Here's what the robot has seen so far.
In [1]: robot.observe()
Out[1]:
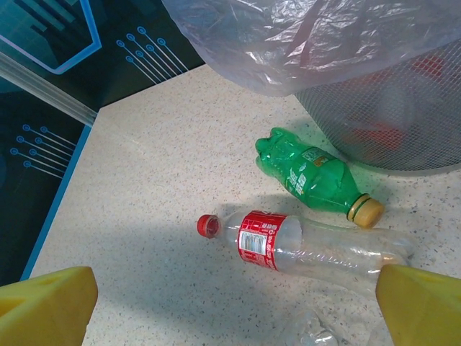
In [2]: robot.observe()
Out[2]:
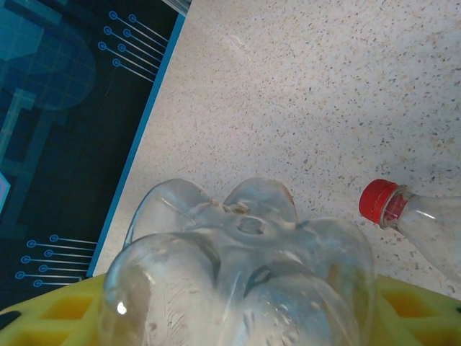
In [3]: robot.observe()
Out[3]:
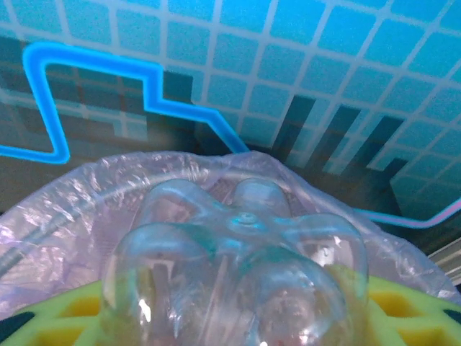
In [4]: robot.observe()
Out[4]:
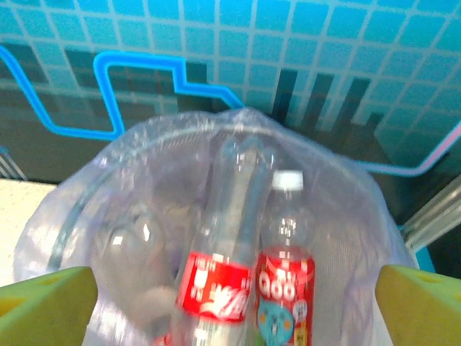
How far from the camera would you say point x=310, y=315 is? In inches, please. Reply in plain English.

The distance between the lens and point x=310, y=315 is 10.5 inches.

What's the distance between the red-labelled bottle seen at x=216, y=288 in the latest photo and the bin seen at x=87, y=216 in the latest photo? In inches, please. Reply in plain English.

The distance of the red-labelled bottle seen at x=216, y=288 in the latest photo from the bin seen at x=87, y=216 in the latest photo is about 4.4 inches.

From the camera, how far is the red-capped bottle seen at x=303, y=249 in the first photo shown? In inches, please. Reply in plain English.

In camera coordinates, the red-capped bottle seen at x=303, y=249 in the first photo shown has a depth of 10.6 inches.

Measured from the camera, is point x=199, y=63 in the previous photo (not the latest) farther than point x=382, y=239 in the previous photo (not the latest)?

Yes

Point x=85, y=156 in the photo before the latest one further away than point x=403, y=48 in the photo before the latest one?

Yes

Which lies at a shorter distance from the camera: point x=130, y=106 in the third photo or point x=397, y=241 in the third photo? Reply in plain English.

The nearer to the camera, of point x=130, y=106 in the third photo and point x=397, y=241 in the third photo, is point x=397, y=241 in the third photo.

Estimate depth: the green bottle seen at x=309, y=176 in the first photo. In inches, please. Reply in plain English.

The green bottle seen at x=309, y=176 in the first photo lies at roughly 11.4 inches from the camera.

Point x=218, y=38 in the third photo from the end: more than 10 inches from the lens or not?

Yes

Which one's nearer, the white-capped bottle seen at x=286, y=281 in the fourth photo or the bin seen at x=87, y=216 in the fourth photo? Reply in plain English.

Between the white-capped bottle seen at x=286, y=281 in the fourth photo and the bin seen at x=87, y=216 in the fourth photo, the lens is nearest to the bin.

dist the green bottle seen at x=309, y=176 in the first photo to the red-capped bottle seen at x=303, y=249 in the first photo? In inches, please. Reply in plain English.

The vector from the green bottle seen at x=309, y=176 in the first photo to the red-capped bottle seen at x=303, y=249 in the first photo has a length of 2.9 inches.

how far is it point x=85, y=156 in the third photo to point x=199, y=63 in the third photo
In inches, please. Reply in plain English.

From point x=85, y=156 in the third photo to point x=199, y=63 in the third photo it is 7.1 inches.

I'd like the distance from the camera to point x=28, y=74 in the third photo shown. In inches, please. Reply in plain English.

Point x=28, y=74 in the third photo shown appears at a camera distance of 9.6 inches.

